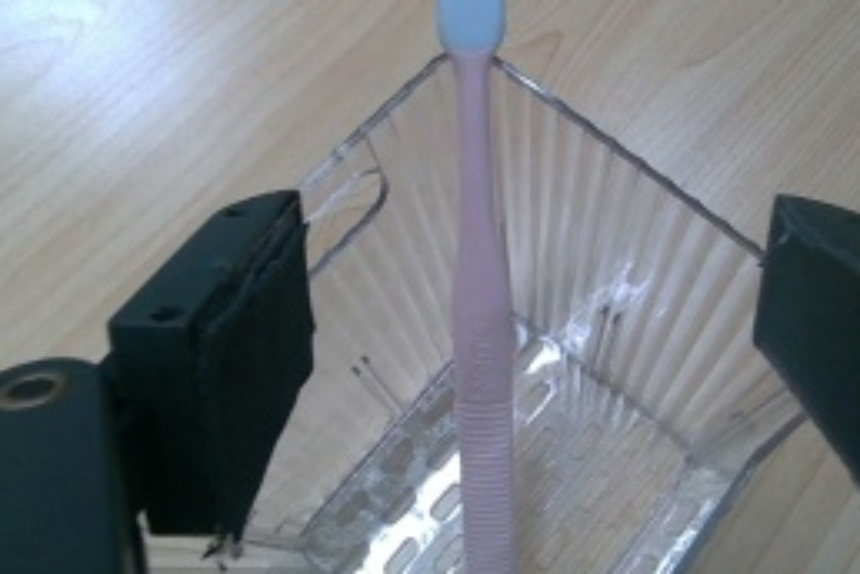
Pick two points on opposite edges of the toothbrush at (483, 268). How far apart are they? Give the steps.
Real size ≈ 1.1 cm
Edges: (453, 269), (506, 268)
Size in the image = √((506 − 453)² + (269 − 268)²) = 53 px
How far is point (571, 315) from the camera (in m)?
0.207
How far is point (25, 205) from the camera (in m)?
0.272
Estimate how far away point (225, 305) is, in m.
0.079
